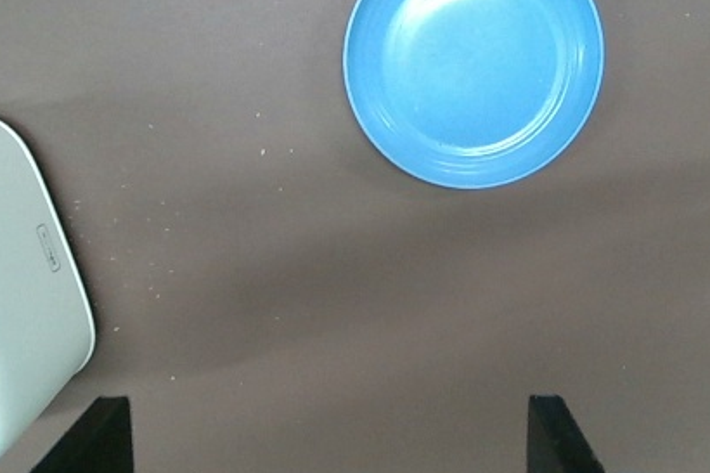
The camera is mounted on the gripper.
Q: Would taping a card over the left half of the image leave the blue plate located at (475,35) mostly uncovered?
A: Yes.
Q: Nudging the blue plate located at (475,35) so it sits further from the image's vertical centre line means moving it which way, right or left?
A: Right.
